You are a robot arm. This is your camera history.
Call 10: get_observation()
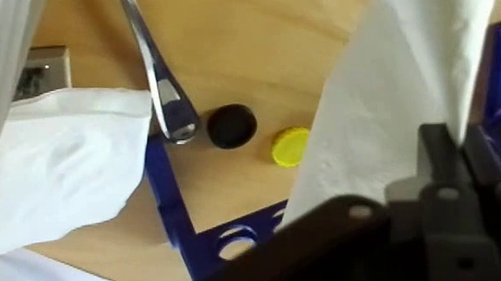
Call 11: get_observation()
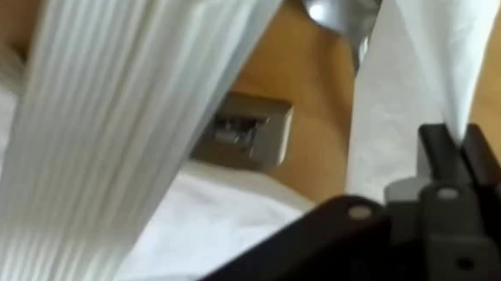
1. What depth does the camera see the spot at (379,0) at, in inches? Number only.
9.8
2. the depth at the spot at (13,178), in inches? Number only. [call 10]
12.0
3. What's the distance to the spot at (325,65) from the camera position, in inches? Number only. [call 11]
11.9
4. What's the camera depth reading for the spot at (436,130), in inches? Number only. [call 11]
6.1
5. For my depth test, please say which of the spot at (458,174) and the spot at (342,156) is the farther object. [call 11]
spot at (342,156)
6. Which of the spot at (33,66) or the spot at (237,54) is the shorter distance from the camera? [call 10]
spot at (33,66)
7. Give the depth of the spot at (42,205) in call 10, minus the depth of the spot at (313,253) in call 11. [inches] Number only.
8.8
